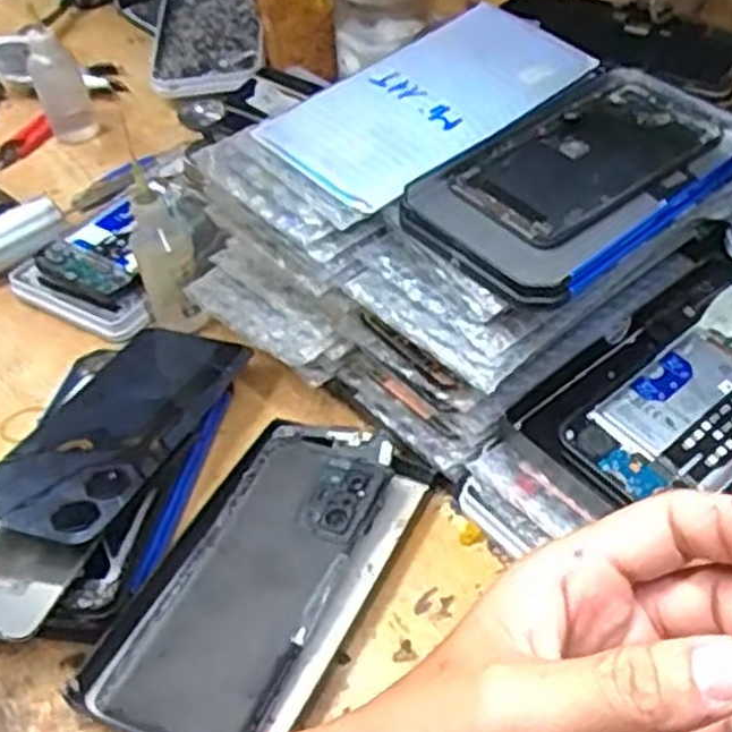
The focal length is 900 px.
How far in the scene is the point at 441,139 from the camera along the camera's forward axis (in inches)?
17.02

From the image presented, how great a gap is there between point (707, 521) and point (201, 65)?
63.7cm

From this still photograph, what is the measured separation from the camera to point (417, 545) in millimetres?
444

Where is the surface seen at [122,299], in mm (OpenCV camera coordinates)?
(-147, -40, 564)

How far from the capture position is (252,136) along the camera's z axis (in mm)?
444

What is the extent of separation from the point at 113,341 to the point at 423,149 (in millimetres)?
241

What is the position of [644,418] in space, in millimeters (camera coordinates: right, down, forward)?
(134, 25, 418)

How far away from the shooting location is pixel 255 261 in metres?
0.497

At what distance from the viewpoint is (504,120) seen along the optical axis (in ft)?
1.468

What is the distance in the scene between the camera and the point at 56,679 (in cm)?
41.0

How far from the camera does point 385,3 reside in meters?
0.665

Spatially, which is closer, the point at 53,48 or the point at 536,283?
the point at 536,283

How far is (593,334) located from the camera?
456mm

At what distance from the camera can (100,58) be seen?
82.8cm

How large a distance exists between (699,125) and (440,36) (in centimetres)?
14.6

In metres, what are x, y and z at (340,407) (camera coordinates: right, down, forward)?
(-0.014, 0.024, 0.516)

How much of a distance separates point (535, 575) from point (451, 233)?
0.185 metres

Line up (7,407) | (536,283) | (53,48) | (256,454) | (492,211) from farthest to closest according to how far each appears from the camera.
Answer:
1. (53,48)
2. (7,407)
3. (256,454)
4. (492,211)
5. (536,283)

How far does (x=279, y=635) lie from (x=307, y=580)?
2.7 centimetres

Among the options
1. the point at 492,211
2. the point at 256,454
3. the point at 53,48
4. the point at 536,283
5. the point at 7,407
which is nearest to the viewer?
the point at 536,283

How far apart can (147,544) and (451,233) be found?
0.209 meters

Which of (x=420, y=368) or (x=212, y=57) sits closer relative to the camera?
(x=420, y=368)
